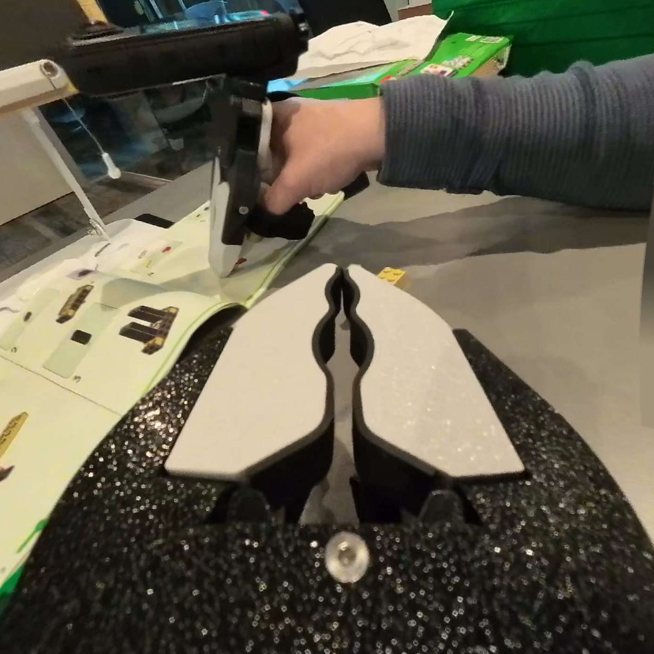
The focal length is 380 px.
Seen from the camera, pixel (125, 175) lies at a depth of 3204 millimetres.
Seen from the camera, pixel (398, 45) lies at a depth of 429 millimetres.
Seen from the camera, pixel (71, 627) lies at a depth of 48 millimetres.
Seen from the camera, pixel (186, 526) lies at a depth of 60 millimetres.
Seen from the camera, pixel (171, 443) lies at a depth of 72 millimetres.
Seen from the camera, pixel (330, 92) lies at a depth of 419 millimetres.
